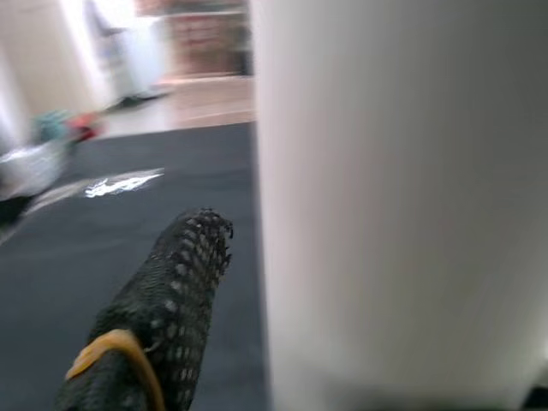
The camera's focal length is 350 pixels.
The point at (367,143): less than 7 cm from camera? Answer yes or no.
yes

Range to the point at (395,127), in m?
0.055 m

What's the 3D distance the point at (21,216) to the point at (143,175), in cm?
14.9 cm

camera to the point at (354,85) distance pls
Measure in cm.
5.6 cm

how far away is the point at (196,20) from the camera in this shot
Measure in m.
0.959 m

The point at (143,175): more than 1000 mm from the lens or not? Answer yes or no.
no

